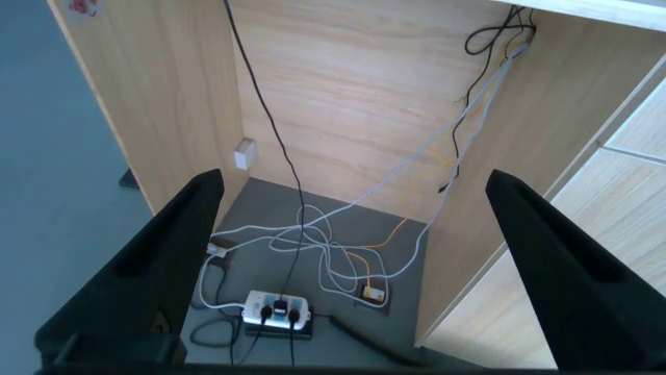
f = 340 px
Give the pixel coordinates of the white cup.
I don't see any white cup in this image.
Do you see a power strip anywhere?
Yes.
